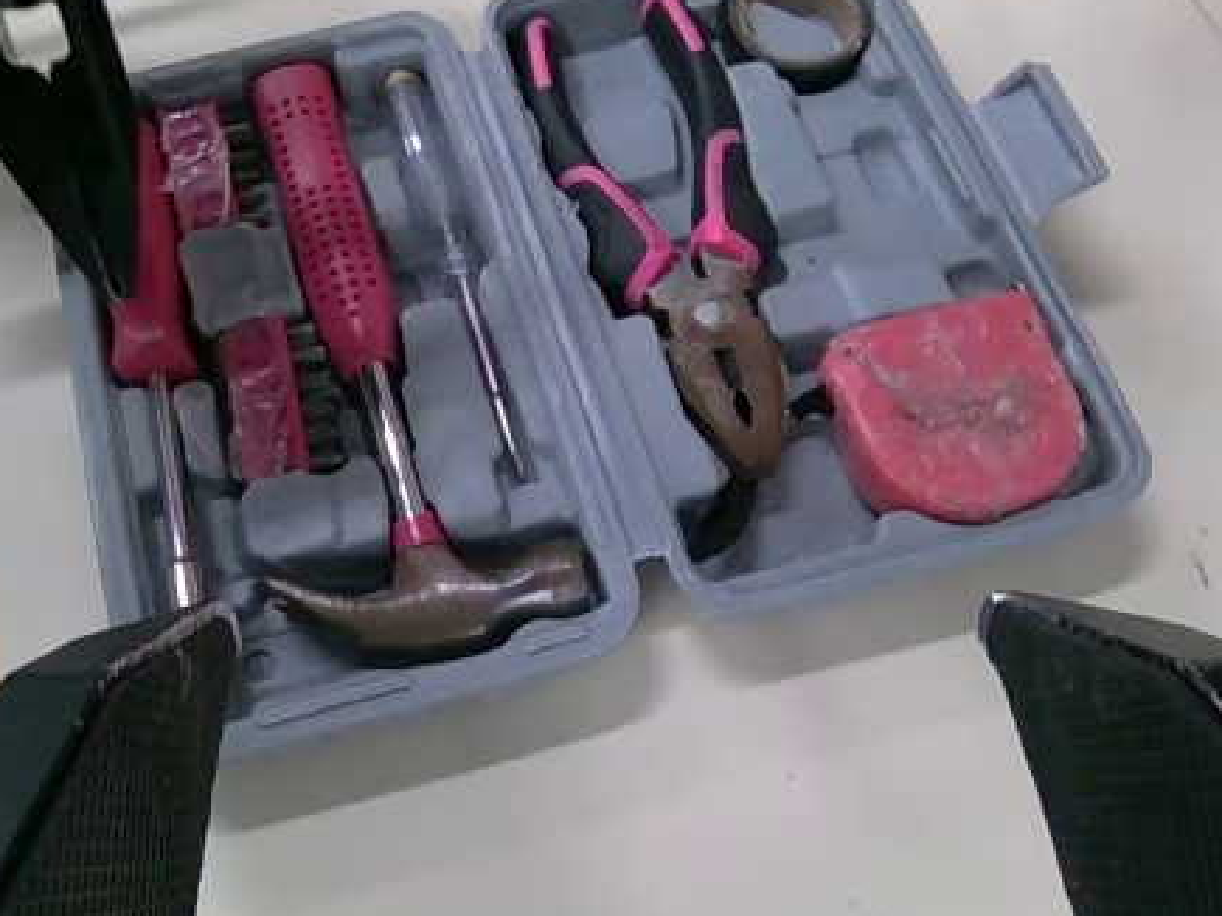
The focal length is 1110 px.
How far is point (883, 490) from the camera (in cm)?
26.4
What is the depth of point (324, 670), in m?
0.258
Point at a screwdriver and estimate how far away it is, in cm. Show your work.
Pixel: (153, 355)
Edges: (114, 371), (192, 359)
Size in the image = √((192 - 114)² + (371 - 359)²) = 79 px
Actual size ≈ 2.0 cm
Distance = focal length × actual size / size in the image = 1110 × 2.0 / 79 = 28.1 cm
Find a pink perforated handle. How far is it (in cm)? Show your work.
Pixel: (296, 102)
Edges: (289, 230), (365, 209)
Size in the image = √((365 - 289)² + (230 - 209)²) = 79 px
Actual size ≈ 2.1 cm
Distance = focal length × actual size / size in the image = 1110 × 2.1 / 79 = 29.5 cm
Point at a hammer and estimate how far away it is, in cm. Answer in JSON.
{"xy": [445, 602], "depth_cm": 25.7}
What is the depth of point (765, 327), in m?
0.284
